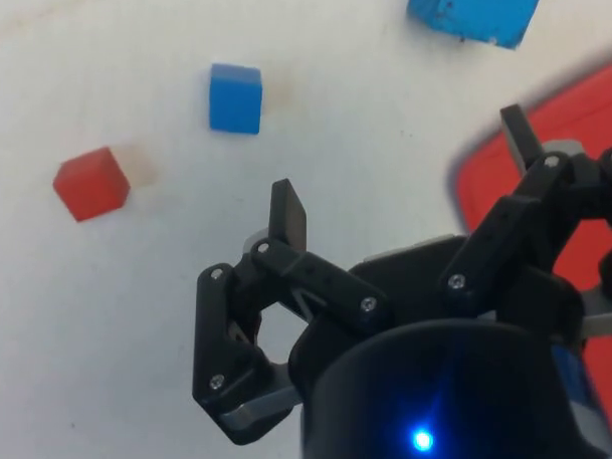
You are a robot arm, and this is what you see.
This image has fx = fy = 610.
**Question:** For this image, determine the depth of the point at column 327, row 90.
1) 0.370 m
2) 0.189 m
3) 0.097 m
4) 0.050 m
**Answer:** 1) 0.370 m

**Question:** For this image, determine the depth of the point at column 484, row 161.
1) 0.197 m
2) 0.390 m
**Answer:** 2) 0.390 m

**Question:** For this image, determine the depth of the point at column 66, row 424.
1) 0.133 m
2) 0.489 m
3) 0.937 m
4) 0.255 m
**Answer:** 2) 0.489 m

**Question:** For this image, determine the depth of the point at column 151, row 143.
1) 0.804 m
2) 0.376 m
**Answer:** 2) 0.376 m

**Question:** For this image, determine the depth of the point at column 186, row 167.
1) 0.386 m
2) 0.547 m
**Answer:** 1) 0.386 m

